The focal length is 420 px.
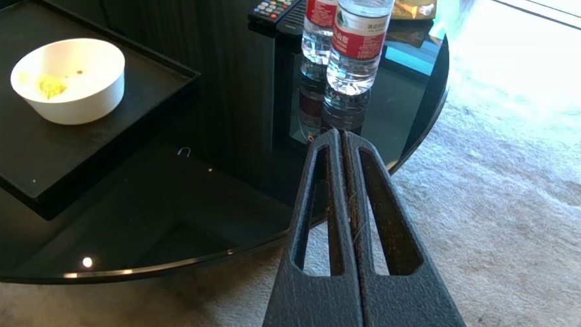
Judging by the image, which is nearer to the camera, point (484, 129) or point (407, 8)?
point (407, 8)

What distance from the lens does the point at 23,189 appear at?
1.410 feet

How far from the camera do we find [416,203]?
3.309 feet

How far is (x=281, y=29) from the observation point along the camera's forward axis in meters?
0.639

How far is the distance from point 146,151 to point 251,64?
8.00 inches

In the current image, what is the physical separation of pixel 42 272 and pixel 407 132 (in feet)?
1.364

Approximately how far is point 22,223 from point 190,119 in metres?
0.203

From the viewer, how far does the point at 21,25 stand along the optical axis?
62.1cm

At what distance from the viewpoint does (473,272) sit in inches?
35.03

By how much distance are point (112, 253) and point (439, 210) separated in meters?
0.794

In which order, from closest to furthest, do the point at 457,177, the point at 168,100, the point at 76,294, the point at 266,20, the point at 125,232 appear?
the point at 125,232 → the point at 168,100 → the point at 266,20 → the point at 76,294 → the point at 457,177

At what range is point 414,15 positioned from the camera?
686 millimetres

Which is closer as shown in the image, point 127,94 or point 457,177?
point 127,94

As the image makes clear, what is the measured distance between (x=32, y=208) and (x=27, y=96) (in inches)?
4.95

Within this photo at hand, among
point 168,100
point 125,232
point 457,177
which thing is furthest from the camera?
point 457,177

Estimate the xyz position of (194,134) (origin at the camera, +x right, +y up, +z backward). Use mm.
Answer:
(-113, 35, -504)

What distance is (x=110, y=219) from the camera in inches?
16.54

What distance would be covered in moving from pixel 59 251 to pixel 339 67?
0.367 meters

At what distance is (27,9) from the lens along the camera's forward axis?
2.127ft

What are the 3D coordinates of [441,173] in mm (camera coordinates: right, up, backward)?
(388, -27, -1075)

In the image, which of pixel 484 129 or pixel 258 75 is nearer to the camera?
pixel 258 75

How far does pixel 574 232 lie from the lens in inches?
38.08

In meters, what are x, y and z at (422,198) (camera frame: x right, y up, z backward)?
(0.322, -0.084, -1.017)
